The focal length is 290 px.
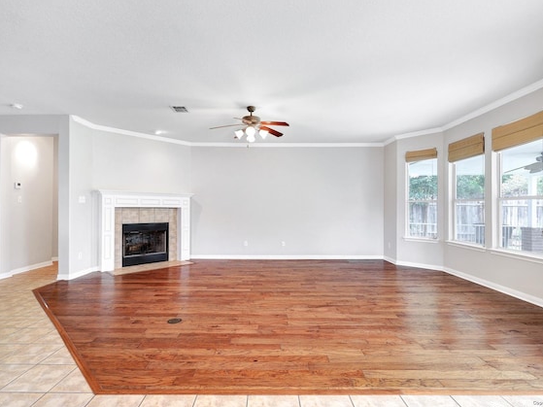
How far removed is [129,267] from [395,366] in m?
5.18

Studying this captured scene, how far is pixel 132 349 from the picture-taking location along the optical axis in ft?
8.05

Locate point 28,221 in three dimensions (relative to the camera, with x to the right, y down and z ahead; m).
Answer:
(-4.70, 0.36, 5.39)

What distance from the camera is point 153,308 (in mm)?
3481

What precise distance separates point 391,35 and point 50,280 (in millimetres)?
6007

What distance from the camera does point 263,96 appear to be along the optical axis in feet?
13.2

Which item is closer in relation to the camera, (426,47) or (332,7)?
(332,7)

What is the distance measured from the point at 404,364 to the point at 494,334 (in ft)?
4.15

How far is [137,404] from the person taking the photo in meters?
1.77

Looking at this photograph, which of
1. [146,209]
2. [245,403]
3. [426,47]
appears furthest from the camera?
[146,209]

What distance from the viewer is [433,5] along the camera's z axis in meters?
2.27

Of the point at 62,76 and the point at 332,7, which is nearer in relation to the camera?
the point at 332,7

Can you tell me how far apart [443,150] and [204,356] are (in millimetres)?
5618

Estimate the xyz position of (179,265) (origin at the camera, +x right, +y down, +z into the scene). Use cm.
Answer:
(-195, 131, 598)

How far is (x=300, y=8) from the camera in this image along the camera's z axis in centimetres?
226

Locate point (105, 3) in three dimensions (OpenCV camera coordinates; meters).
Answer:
(-1.28, -1.54, 2.17)

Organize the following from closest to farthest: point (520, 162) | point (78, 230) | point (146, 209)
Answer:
point (520, 162), point (78, 230), point (146, 209)

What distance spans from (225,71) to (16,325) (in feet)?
11.6

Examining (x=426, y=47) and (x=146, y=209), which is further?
(x=146, y=209)

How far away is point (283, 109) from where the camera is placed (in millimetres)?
4560

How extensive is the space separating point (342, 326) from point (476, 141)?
3.89 meters

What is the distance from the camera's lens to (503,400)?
6.21 ft

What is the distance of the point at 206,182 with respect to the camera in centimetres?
689
